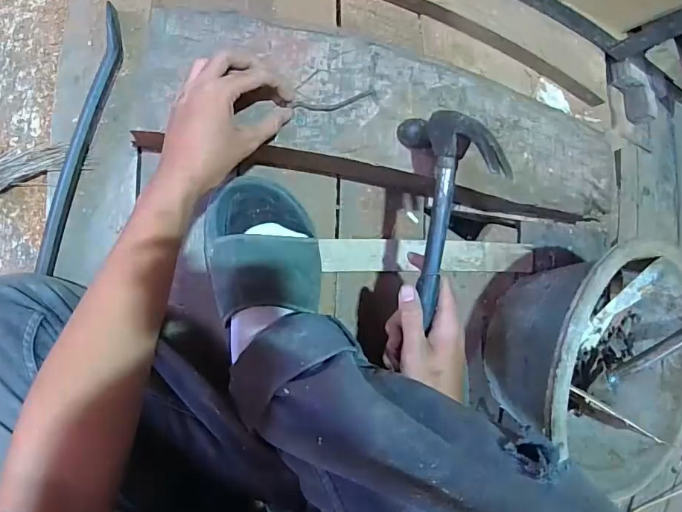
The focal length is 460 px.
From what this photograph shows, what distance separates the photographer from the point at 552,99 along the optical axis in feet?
1.965

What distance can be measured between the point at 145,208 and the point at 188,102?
10.0cm

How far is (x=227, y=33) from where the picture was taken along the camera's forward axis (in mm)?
396

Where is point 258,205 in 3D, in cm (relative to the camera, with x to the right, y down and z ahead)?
(-7.8, -4.9, 43.5)

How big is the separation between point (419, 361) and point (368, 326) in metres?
0.143

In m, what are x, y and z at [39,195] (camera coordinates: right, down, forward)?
(-0.321, -0.079, 0.420)

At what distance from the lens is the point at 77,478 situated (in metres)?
0.192

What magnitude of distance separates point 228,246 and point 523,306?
12.90 inches

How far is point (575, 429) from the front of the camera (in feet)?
1.707

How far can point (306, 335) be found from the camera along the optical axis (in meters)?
0.374

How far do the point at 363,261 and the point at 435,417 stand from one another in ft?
0.872

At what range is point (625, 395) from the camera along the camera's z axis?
530mm

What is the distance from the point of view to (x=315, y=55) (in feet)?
1.387

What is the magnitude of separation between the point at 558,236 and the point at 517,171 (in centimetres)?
17.1

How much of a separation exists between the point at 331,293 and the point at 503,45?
1.359 feet

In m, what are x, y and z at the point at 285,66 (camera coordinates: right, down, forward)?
(-0.047, -0.184, 0.414)

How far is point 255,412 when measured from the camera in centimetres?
35.6

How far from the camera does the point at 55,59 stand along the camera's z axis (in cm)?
41.9
